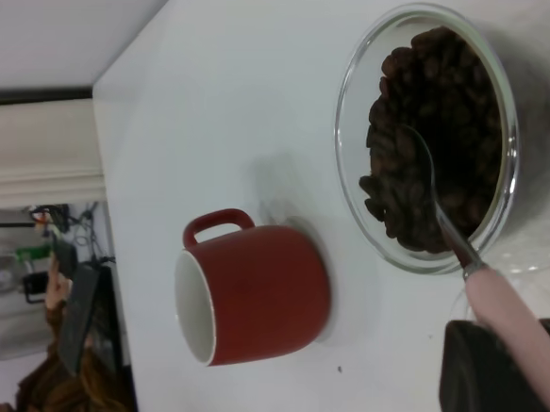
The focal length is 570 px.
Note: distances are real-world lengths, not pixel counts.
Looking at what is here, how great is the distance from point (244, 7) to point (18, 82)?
554 mm

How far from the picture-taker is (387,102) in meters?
0.213

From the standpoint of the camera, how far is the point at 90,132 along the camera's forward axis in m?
0.956

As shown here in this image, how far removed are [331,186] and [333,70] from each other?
73 mm

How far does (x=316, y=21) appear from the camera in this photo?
36.0 cm

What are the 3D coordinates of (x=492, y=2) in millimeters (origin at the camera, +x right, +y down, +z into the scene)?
(92, -86, 244)

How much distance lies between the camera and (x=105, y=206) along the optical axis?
4.422 ft

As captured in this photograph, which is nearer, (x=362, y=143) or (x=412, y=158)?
(x=412, y=158)

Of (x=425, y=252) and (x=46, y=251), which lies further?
(x=46, y=251)

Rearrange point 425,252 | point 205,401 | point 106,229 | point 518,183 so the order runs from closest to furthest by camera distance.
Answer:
point 518,183 < point 425,252 < point 205,401 < point 106,229

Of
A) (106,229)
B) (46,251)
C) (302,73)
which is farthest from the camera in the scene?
(46,251)

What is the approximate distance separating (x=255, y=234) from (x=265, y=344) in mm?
73

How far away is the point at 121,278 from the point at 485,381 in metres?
0.925

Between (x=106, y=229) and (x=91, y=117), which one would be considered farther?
(x=106, y=229)

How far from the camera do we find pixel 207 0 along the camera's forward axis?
501 mm

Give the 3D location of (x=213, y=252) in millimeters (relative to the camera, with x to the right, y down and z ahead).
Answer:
(-39, 30, 367)

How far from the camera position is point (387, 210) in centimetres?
21.0

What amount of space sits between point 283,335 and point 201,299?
6.8cm

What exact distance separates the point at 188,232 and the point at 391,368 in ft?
0.566

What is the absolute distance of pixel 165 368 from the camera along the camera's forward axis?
802 mm

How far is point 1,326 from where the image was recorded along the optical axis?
2827 millimetres

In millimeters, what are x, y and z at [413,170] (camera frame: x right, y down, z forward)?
(48, -12, 199)

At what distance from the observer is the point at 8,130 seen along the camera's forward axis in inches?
35.67
